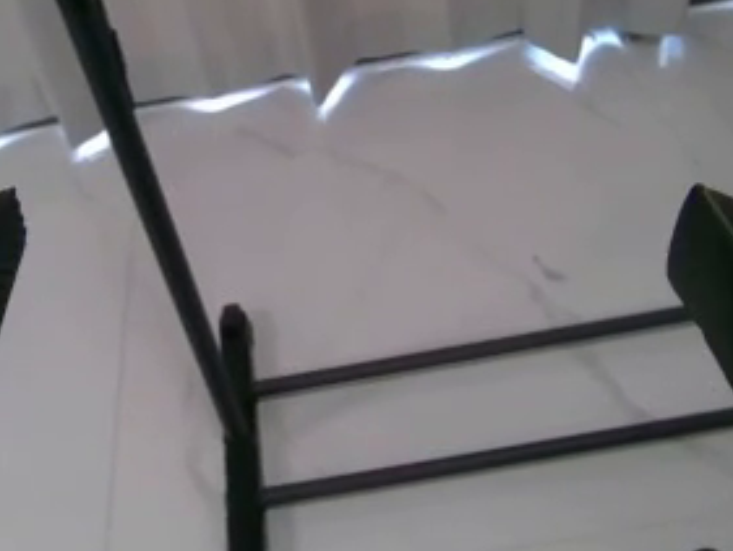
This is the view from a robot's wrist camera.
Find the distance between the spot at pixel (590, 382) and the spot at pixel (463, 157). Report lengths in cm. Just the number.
44
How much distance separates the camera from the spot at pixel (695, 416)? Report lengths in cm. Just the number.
92
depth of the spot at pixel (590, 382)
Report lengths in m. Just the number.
0.96
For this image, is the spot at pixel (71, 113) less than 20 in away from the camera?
no
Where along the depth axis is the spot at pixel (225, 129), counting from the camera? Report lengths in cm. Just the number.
139
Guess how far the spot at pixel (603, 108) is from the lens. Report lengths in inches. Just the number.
52
